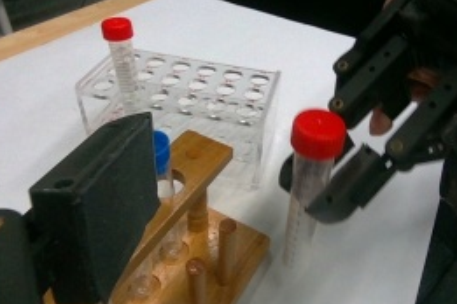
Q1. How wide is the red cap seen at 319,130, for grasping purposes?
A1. 2.1 cm.

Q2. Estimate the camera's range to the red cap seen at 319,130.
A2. 14.8 cm.

